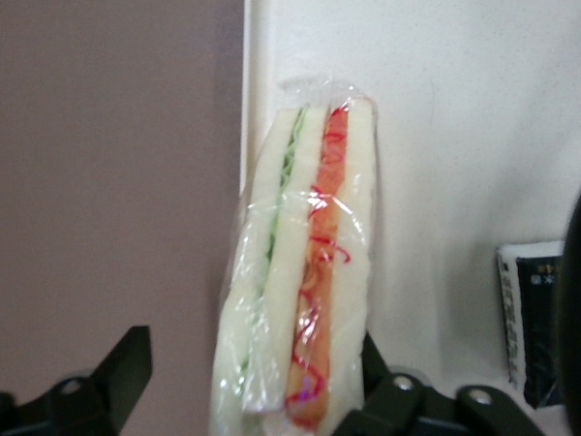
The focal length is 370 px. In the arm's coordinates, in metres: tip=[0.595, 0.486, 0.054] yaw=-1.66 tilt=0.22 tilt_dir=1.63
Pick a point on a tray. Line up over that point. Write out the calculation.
Tray: at (464, 97)
Where the gripper would land: (251, 332)
Error right in the picture ~ 0.091 m
Error up in the picture ~ 0.096 m
Picture right, in the arm's axes = (cos(yaw), sin(yaw)) = (cos(-1.66), sin(-1.66)) = (-0.089, -0.996)
Picture up, in the arm's axes = (-sin(yaw), cos(yaw)) = (0.996, -0.089)
Move = error right * picture right + error up * picture up = 0.091 * (-0.089, -0.996) + 0.096 * (0.996, -0.089) = (0.088, -0.099) m
Target = tip + move = (0.595, 0.486) + (0.088, -0.099) = (0.683, 0.387) m
Distance to move = sqrt(0.088**2 + (-0.099)**2) = 0.132 m
Lined up before moving (within 0.02 m)? 0.132 >= 0.02, so no
